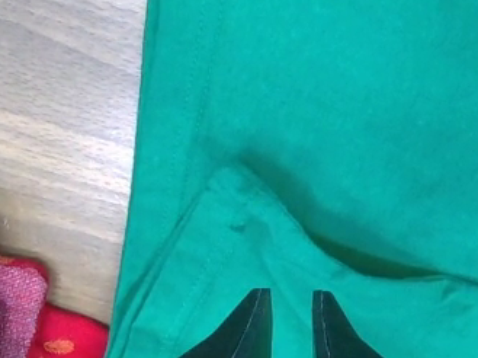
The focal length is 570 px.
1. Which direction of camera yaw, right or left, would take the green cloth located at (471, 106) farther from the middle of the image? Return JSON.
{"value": "left"}
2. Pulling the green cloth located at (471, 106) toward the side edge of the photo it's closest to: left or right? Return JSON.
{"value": "right"}
